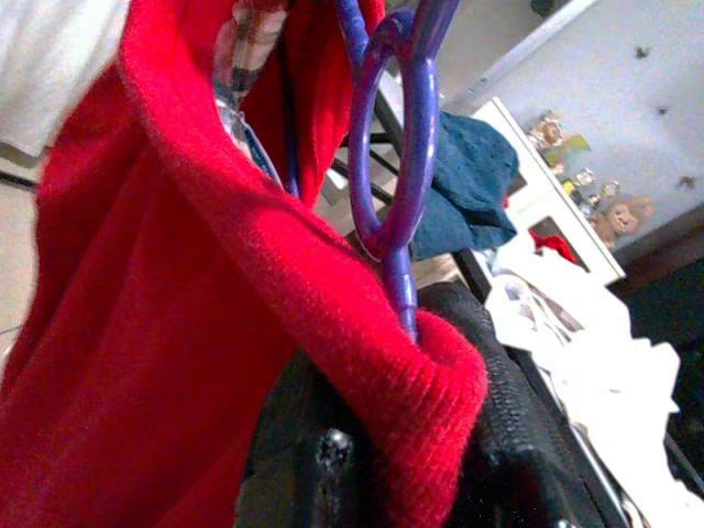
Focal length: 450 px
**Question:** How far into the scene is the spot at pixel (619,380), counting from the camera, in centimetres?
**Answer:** 53.9 centimetres.

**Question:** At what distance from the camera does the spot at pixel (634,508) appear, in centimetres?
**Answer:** 44.5 centimetres.

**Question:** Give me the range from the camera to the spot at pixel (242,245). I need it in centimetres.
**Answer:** 6.8 centimetres.

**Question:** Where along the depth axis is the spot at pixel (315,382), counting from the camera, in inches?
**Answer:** 2.3 inches.

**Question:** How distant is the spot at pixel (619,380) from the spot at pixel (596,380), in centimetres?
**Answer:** 3.7 centimetres.

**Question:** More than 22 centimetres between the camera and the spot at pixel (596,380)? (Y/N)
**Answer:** Y.

